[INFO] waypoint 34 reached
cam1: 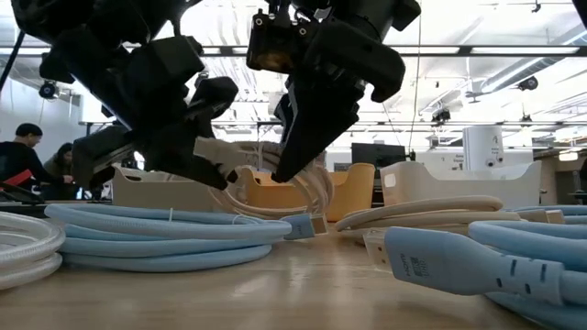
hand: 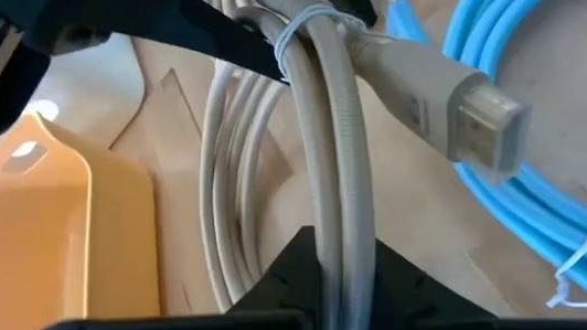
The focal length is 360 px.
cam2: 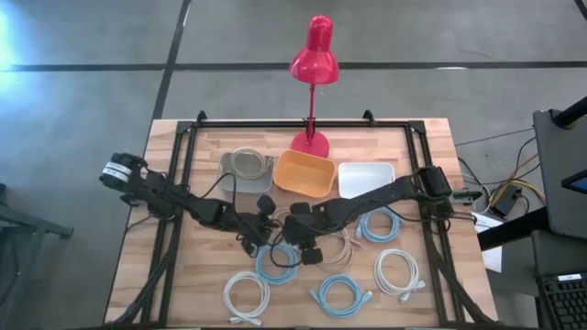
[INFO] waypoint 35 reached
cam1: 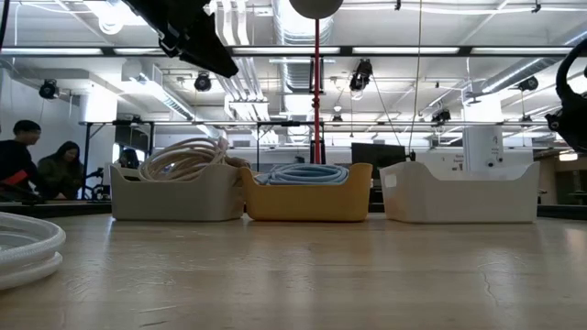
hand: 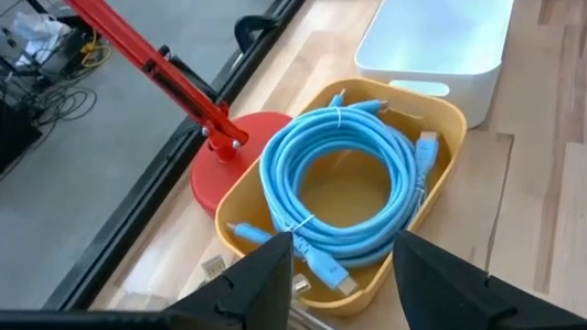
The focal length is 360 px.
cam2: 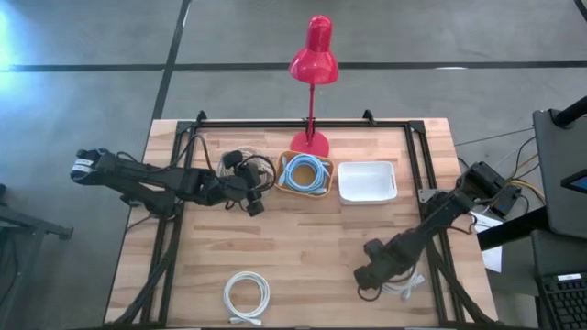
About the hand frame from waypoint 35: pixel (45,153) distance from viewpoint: 2.17 m
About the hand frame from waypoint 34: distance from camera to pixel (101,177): 0.21 m
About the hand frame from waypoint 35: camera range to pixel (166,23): 2.64 m
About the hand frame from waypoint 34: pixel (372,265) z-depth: 0.07 m
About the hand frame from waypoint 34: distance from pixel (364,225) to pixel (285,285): 0.02 m
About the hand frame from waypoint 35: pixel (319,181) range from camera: 0.38 m
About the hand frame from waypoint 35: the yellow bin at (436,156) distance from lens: 0.32 m
